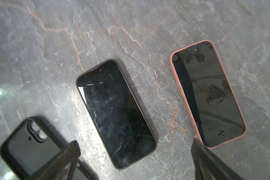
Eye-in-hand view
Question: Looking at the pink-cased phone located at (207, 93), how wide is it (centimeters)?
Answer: Just about 7.5 cm.

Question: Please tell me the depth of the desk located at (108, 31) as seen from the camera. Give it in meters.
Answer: 0.195 m from the camera.

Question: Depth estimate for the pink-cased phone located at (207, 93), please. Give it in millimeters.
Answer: About 175 mm from the camera.

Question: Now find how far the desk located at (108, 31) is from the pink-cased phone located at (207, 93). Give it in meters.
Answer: Around 0.188 m, point to point.

